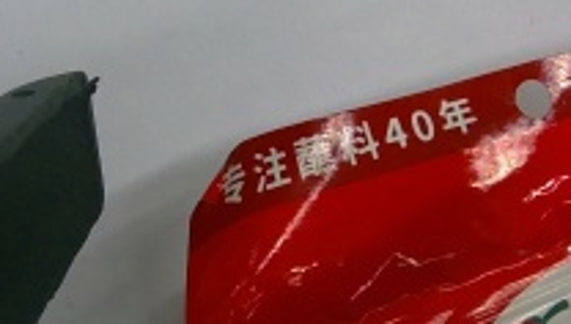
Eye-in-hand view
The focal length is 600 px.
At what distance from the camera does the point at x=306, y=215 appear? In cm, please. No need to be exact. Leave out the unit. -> 11
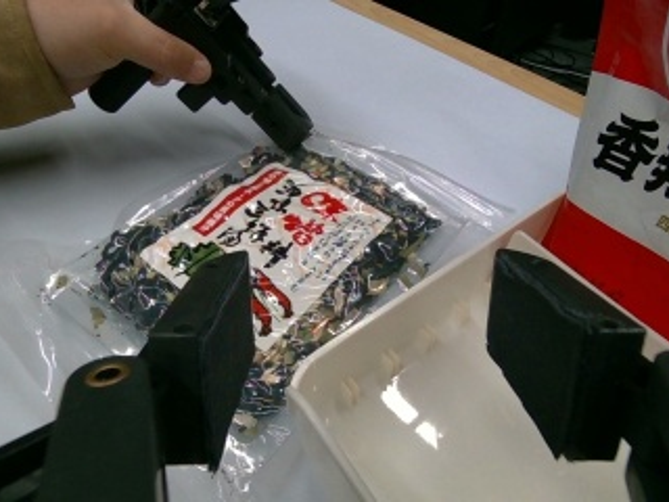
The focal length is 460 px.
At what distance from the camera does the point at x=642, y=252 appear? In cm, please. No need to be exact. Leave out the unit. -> 20
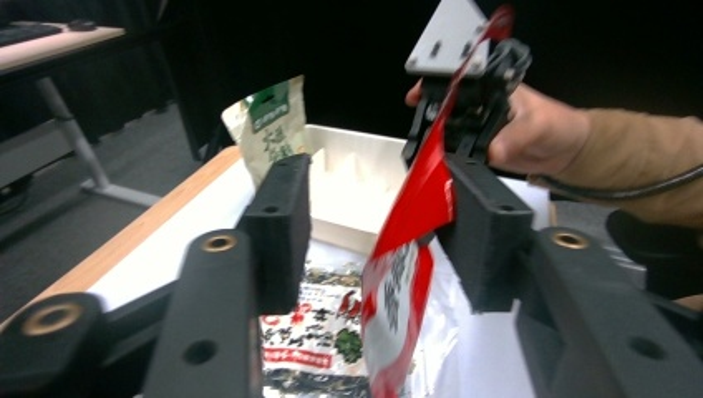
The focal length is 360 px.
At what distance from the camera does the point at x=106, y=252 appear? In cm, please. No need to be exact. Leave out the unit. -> 49
